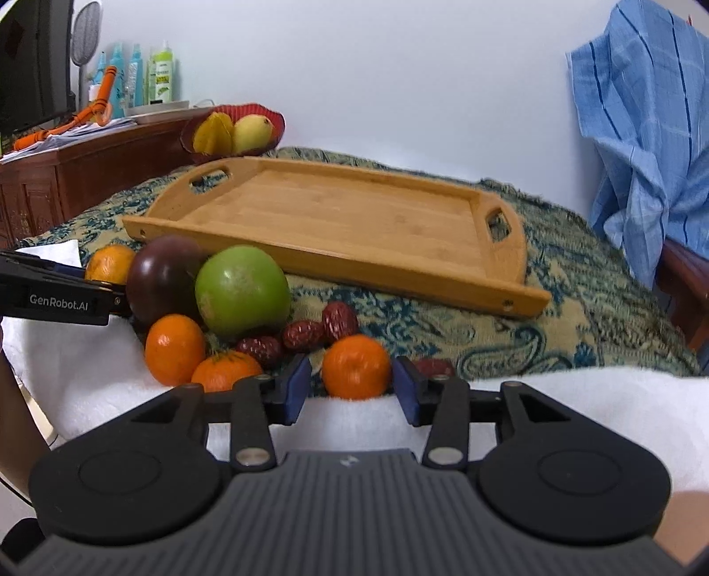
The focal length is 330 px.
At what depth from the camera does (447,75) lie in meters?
0.619

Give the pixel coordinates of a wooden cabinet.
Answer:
[67,177]

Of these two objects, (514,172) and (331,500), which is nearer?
(331,500)

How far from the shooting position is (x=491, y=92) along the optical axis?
61.2 centimetres

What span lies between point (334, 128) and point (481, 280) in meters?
0.666

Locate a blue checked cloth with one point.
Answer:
[643,133]

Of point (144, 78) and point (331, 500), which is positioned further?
point (144, 78)

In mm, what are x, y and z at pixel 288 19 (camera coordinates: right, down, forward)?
(-157, -659, 619)

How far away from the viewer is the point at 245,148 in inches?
21.72

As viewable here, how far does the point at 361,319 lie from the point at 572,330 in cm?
16.7

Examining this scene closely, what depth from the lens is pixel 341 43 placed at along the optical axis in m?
0.633

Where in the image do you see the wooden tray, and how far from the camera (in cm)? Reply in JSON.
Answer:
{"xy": [399, 284], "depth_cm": 22.9}

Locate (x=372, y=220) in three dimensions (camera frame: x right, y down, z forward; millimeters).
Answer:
(20, -62, 327)

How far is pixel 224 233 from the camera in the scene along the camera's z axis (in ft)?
0.806

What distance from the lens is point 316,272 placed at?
9.54 inches

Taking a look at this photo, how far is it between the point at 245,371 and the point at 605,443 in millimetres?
147

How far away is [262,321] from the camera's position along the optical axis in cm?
18.0

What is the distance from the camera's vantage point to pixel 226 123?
0.514 meters

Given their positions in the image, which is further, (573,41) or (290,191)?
(573,41)

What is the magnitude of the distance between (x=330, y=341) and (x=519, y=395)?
0.127 metres
